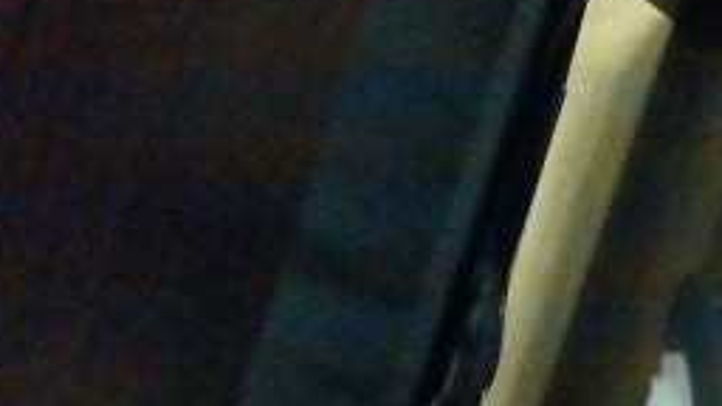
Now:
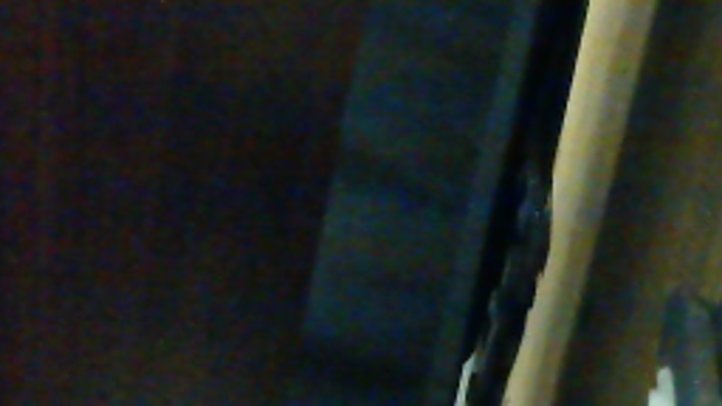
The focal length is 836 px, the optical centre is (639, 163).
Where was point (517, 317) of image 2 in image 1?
out of view
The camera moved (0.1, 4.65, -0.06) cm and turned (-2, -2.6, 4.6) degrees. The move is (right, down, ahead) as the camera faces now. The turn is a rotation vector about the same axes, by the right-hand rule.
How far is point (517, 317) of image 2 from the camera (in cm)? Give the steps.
Match in image 1: out of view, so can't triangulate
Depth ≈ 45.0 cm
